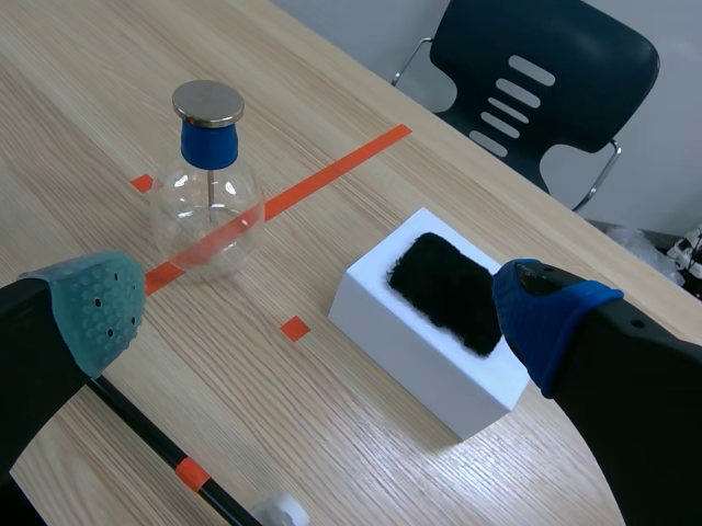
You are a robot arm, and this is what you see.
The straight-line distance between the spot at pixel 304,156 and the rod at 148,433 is 337 millimeters.
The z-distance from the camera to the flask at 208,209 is 325 millimeters.
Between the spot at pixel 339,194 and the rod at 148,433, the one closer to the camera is the rod at 148,433.
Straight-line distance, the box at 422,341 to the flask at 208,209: 188 millimeters.
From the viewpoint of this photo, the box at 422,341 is 313 millimeters away.
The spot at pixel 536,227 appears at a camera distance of 534 millimeters.
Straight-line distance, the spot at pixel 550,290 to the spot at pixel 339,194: 408 millimeters.
